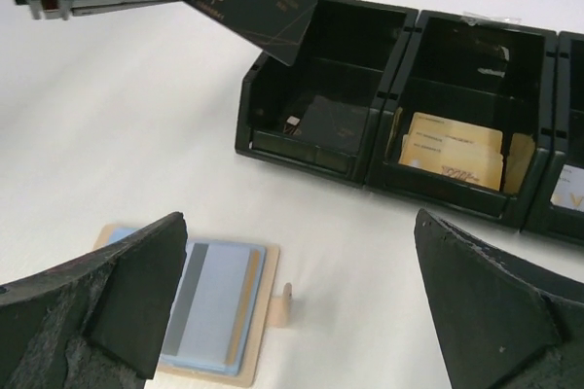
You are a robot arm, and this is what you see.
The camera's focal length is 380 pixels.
The TCP must translate sideways to align with the card located at (x=263, y=4), by 3 cm left.
Relative to the camera, the card located at (x=263, y=4) sits at a depth of 24 cm.
